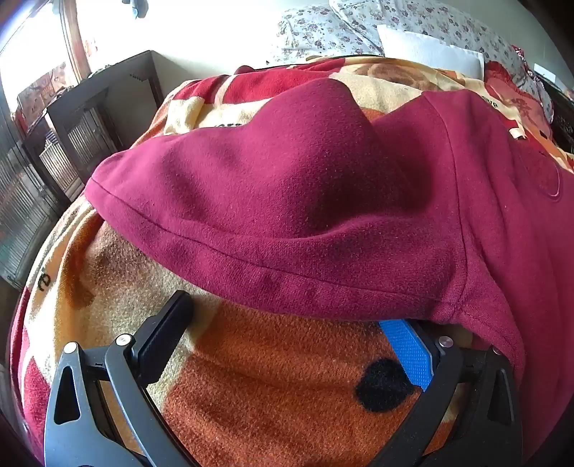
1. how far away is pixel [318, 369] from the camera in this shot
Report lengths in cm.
8.1
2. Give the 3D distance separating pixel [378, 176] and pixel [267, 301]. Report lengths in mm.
78
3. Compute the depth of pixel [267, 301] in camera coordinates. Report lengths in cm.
8.5
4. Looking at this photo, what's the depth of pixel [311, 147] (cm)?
9.6
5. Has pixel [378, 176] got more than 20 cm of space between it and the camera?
Nope
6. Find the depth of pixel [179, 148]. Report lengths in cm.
14.3
